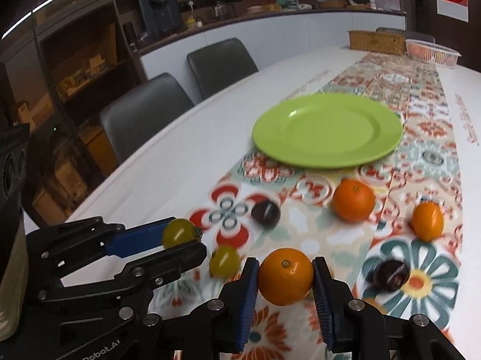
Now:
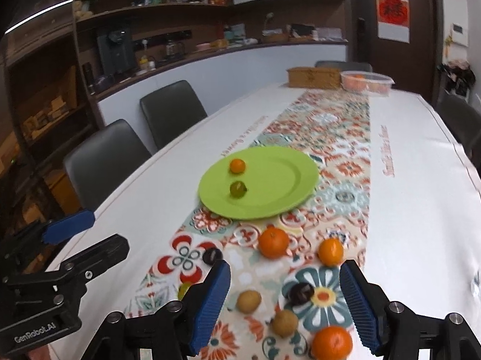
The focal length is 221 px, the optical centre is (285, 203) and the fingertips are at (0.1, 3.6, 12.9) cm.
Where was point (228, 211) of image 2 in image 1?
[291, 157]
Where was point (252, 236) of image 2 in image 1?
[322, 192]
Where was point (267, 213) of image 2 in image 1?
[342, 163]
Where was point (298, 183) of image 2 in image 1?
[377, 135]
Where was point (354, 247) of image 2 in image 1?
[449, 220]
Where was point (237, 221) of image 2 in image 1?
[302, 171]
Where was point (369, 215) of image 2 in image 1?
[461, 183]
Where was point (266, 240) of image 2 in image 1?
[346, 196]
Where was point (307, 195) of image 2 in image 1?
[391, 148]
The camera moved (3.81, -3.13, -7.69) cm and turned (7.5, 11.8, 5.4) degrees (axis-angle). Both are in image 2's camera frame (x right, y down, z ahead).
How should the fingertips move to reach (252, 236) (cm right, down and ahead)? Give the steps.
Match in image 1: (322, 192)
Lens distortion: small
Corrected for the turn = (322, 192) rotated by (-7.5, -11.8, -5.4) degrees = (276, 220)
Shift in x = 276 - 252 = 24 px
Pixels from centre = 276 - 285 = -9 px
Depth = (focal length · move right - pixels from centre · move ahead) / shift = (221 · 3.81 - (-9) · (-7.69)) / 24 = (842.01 - 69.21) / 24 = 772.8 / 24 = 32.2 cm
Right of the camera = (x - centre x) · depth / focal length = (252 - 285) · 32.2 / 221 = -4.8 cm
Down from the camera = (y - centre y) · depth / focal length = (236 - 203) · 32.2 / 221 = 4.8 cm
Offset = (right, down, depth) - fingertips = (-4.8, 4.8, 32.2) - (0.1, 3.6, 12.9) = (-4.9, 1.2, 19.3) cm
Is that point where the fingertips would close? no
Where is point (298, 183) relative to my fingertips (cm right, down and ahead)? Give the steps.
Match in image 1: (377, 135)
Lens distortion: too large to triangulate
Depth by eye ≈ 38.1 cm
Right of the camera = (x - centre x) · depth / focal length = (298 - 285) · 38.1 / 221 = 2.2 cm
Down from the camera = (y - centre y) · depth / focal length = (183 - 203) · 38.1 / 221 = -3.4 cm
Offset = (right, down, depth) - fingertips = (2.2, -3.4, 38.1) - (0.1, 3.6, 12.9) = (2.1, -7.0, 25.2) cm
Is that point where the fingertips would close? no
